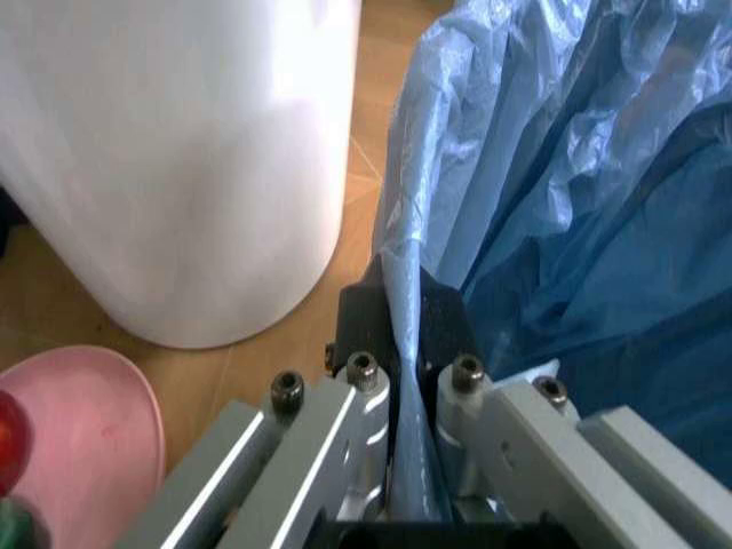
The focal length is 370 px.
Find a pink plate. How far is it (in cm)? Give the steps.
Location: (95, 469)
Edges: (31, 453), (163, 439)
Size in the image = sqrt((163 - 31)^2 + (453 - 439)^2) = 133 px
Actual size: about 11.9 cm
Depth = focal length * actual size / size in the image = 370 * 11.9 / 133 = 33.1 cm
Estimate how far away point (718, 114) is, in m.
0.169
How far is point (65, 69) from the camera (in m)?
0.195
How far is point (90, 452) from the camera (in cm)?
35.2
